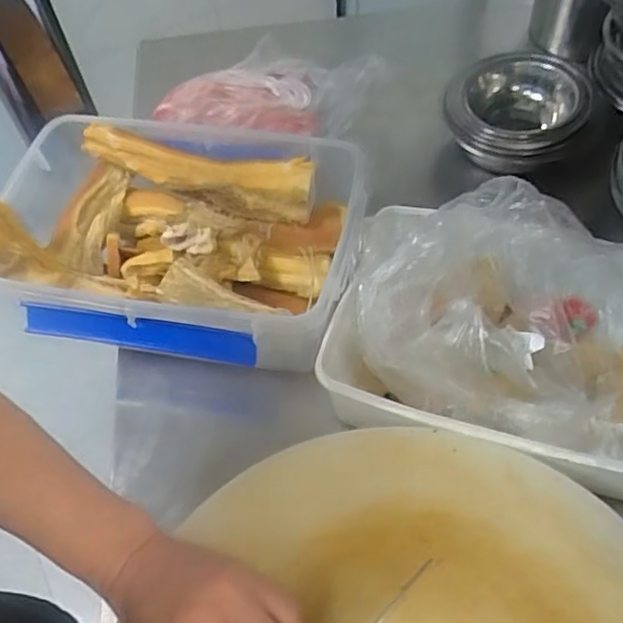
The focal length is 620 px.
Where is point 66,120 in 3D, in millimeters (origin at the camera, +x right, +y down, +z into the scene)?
(-266, -205, 699)

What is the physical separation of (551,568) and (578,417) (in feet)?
0.474

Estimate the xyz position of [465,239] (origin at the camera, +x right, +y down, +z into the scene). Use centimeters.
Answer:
(13.4, -6.2, 54.2)

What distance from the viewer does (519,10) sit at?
1028mm

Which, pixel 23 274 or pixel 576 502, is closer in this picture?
pixel 576 502

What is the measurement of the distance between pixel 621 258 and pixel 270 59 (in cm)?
51.4

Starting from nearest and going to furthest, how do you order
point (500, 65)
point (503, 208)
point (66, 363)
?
point (503, 208) < point (500, 65) < point (66, 363)

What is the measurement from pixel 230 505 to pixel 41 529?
13.9cm

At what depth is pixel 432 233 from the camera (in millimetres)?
527

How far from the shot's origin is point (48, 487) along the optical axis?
39.5cm

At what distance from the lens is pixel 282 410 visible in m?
0.611

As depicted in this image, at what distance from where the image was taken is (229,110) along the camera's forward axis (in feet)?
2.590

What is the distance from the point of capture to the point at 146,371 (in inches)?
25.48

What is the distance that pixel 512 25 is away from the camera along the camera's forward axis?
1030mm

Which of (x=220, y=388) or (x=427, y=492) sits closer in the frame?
(x=427, y=492)

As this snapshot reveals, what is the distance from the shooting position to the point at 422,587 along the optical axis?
0.423 m

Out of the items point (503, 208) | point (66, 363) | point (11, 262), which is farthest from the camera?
point (66, 363)

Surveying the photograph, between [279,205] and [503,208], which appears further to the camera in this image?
[279,205]

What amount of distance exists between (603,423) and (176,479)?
1.297 ft

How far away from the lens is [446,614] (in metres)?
0.414

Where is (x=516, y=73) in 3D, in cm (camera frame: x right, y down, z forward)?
(25.4, -29.1, 79.0)

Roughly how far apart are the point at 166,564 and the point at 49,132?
0.509 m

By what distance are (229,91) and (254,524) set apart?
553mm
